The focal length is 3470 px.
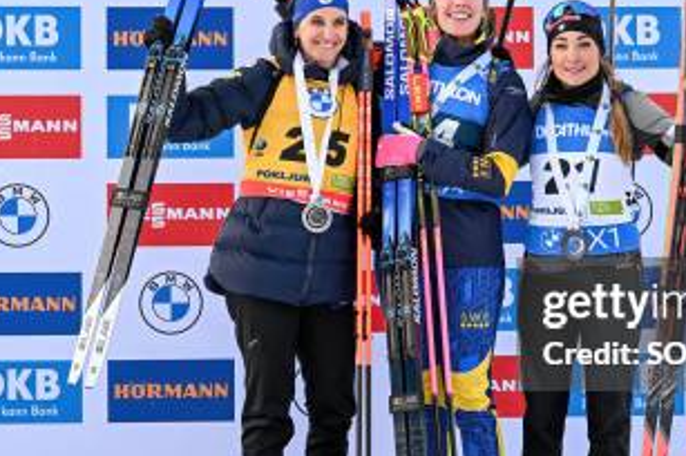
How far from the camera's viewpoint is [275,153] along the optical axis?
8.70m

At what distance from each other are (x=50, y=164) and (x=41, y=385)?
0.66 metres

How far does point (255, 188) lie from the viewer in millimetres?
8699

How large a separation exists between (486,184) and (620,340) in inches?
21.5

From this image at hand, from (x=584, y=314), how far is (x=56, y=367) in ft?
7.50

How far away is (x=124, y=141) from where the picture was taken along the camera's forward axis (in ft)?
34.2

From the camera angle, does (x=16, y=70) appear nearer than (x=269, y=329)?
No

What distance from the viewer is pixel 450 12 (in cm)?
876

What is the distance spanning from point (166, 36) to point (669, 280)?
6.04ft

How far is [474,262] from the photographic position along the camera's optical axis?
866cm

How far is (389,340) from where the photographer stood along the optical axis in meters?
8.70

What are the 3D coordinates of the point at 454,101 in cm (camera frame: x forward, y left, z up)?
(867, -28, 32)

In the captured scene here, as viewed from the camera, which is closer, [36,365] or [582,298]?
[582,298]

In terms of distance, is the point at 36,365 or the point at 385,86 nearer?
the point at 385,86

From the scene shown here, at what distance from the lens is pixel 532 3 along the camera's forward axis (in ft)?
34.2

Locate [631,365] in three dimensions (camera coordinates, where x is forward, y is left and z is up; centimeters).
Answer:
(875, -73, -35)

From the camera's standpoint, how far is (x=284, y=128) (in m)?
8.73

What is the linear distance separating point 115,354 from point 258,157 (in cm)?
182

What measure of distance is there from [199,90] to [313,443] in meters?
0.94

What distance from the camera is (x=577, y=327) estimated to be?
8.60m

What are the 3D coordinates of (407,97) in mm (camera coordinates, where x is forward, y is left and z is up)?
(8627, -161, 325)
